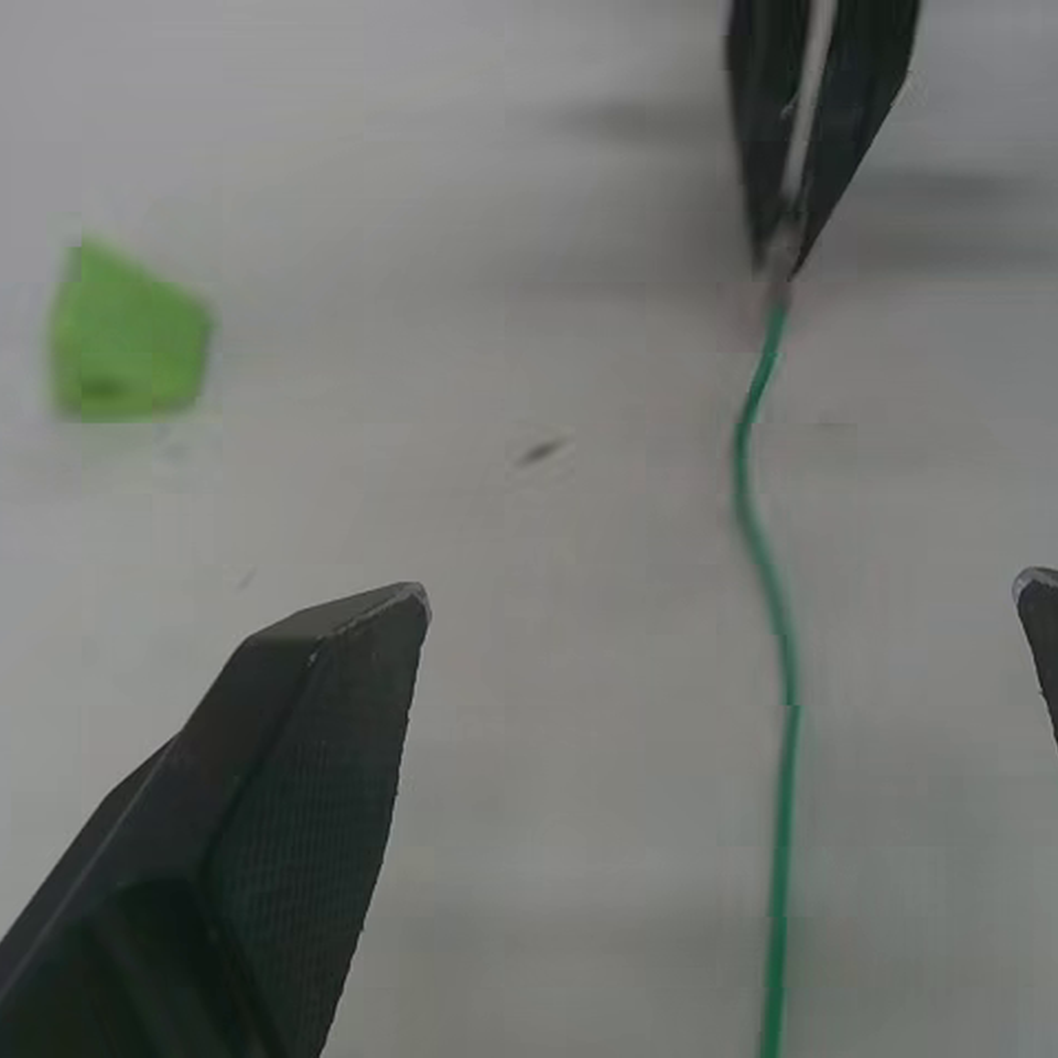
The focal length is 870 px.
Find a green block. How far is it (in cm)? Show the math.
Location: (128, 336)
Endpoints: (52, 323), (206, 353)
Size in the image = sqrt((206 - 52)**2 + (353 - 323)**2) = 157 px
Real size ~ 3.2 cm
Depth = focal length * real size / size in the image = 870 * 3.2 / 157 = 17.7 cm
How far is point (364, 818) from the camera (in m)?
0.08
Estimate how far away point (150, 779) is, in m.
0.06
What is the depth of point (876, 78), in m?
0.15
